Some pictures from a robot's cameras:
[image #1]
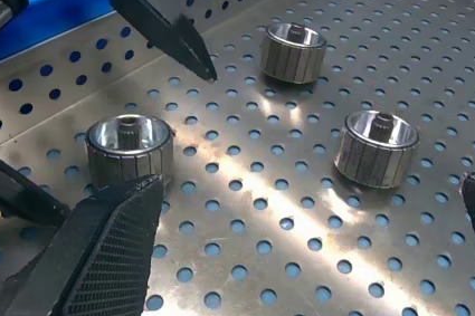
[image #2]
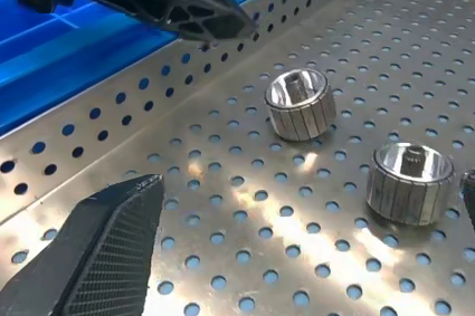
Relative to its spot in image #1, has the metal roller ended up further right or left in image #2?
Left.

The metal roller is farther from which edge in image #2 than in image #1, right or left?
Right.

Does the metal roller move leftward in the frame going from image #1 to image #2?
Yes.

